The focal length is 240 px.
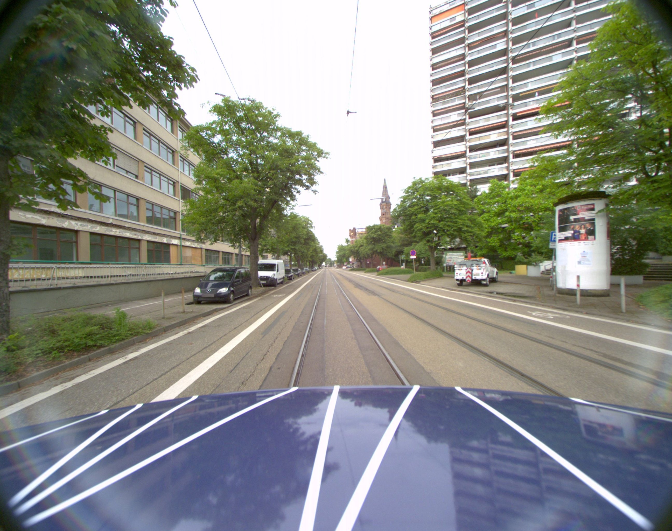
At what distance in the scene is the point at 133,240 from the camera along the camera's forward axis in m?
22.8

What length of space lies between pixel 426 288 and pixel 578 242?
28.1ft

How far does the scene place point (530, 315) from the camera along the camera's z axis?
7679 mm

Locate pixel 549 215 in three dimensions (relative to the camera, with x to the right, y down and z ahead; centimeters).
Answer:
(1234, -306, 1372)

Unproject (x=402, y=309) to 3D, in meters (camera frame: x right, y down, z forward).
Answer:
(2.47, 1.58, 8.97)

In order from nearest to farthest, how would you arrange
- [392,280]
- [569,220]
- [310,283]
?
[569,220] < [310,283] < [392,280]

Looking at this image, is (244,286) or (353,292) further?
(353,292)

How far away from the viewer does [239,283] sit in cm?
1214

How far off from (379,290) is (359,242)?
2386 inches

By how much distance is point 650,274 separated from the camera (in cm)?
1453

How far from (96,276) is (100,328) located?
63.0ft

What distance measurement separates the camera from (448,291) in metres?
14.8

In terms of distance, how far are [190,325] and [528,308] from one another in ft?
39.6

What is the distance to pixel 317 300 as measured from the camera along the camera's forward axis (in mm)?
11499

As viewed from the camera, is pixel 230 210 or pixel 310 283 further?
pixel 310 283

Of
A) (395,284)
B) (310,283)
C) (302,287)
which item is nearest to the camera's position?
(302,287)

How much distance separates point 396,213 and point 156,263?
26716 mm

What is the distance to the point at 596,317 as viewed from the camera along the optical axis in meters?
7.09

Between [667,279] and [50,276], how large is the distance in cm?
2959

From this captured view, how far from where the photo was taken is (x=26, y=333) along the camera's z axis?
4.65m

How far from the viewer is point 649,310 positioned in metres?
7.17

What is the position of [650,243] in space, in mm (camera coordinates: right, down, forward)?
(15245, -1202, 11475)

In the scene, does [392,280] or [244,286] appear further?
[392,280]
